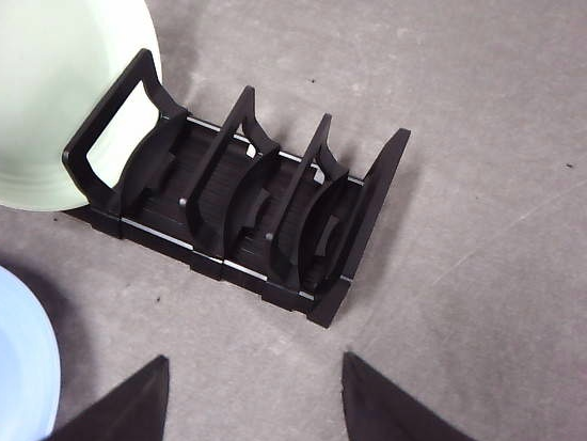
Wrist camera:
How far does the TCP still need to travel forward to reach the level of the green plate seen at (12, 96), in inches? 9.1in
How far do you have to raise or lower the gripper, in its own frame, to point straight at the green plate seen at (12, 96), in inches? Up by 2.1in
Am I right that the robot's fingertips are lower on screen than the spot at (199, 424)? Nope
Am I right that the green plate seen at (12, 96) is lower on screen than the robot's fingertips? Nope
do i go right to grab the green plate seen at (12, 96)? Nope
